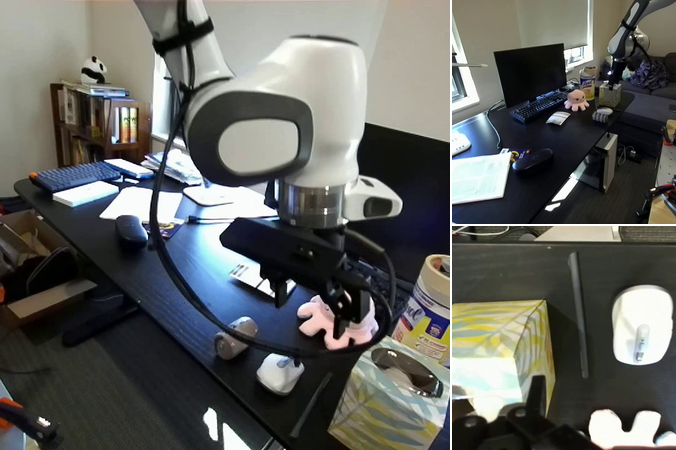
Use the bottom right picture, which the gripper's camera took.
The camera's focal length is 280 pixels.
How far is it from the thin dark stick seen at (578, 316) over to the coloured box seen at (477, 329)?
Roughly 4.5 inches
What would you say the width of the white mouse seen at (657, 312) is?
Roughly 2.4 inches
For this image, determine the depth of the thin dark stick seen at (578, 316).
Roughly 12.3 inches
